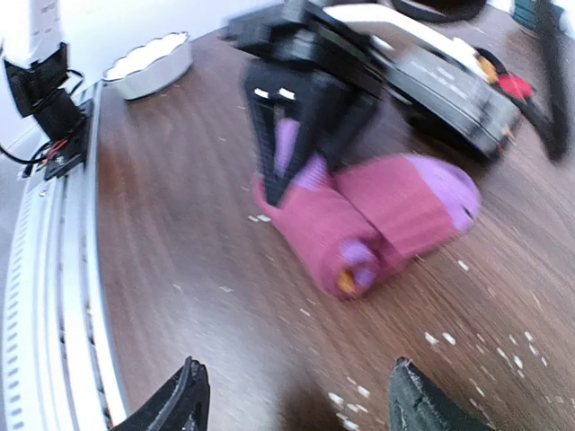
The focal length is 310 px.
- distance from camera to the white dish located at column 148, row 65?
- Around 32.8 cm
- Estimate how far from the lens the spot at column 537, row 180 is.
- Around 16.7 cm
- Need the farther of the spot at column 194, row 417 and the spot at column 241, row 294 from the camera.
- The spot at column 241, row 294
